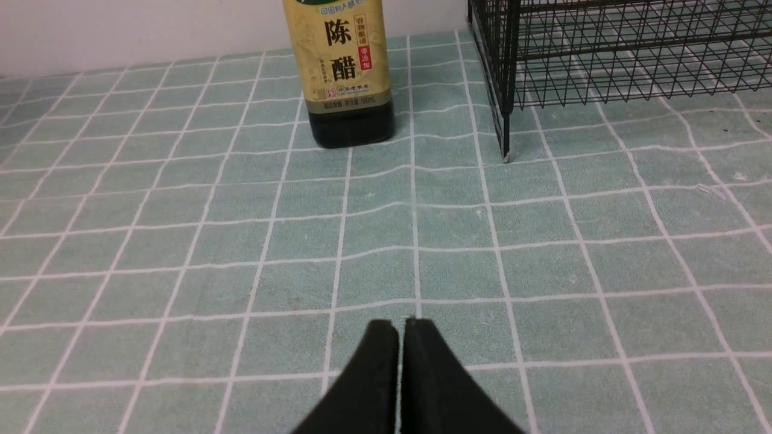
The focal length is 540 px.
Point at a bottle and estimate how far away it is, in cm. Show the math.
Position in the image: (336, 26)
Opposite edges: (299, 75), (388, 65)
Size in the image = √((388 − 299)² + (75 − 65)²) = 90 px
Real size ≈ 5.9 cm
Distance = focal length × real size ÷ size in the image = 540 × 5.9 ÷ 90 = 35.4 cm
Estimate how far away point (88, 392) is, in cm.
26.1
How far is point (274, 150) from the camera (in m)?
0.412
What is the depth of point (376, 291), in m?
0.292
